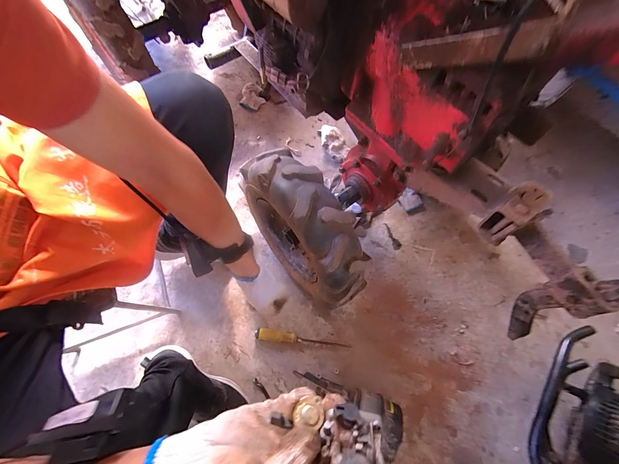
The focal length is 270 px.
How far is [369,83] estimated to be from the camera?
0.48 m

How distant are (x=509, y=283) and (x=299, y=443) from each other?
883 mm

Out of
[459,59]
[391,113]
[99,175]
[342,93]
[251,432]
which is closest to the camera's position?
[251,432]

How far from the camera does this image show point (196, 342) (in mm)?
739

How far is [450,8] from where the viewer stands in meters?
0.38

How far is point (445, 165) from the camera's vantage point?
1.490ft

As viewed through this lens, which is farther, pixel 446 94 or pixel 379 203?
pixel 379 203

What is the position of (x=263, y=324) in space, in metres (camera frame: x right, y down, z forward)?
(-0.129, 0.259, 0.754)

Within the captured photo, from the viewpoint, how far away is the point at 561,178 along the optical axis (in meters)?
0.98

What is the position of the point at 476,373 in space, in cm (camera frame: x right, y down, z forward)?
(46.3, 39.3, 75.1)

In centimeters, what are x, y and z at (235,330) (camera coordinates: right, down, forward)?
(-20.4, 27.4, 75.1)

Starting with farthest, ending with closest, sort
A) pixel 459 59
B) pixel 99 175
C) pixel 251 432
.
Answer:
pixel 99 175 → pixel 459 59 → pixel 251 432

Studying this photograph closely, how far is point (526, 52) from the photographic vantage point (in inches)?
11.18

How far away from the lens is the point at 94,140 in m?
0.26

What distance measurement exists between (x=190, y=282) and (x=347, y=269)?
513 millimetres

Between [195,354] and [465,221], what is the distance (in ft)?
2.95

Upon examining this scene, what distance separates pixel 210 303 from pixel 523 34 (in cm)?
81.6

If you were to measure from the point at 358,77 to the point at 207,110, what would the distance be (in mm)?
281

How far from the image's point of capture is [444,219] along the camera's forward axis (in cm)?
87.2

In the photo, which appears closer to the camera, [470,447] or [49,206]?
[49,206]

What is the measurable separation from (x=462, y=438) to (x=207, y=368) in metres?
0.69

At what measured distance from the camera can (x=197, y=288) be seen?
790mm

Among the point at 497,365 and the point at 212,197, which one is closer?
the point at 212,197
